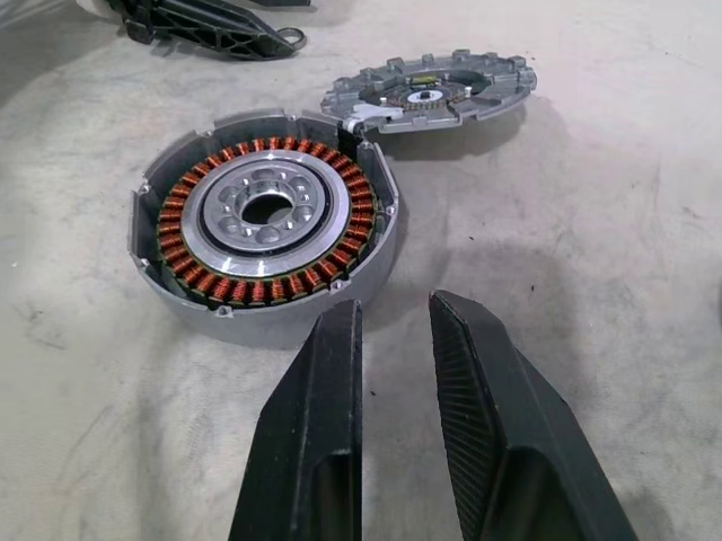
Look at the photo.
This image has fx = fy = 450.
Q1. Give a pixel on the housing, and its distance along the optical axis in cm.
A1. column 265, row 220, 16.1 cm

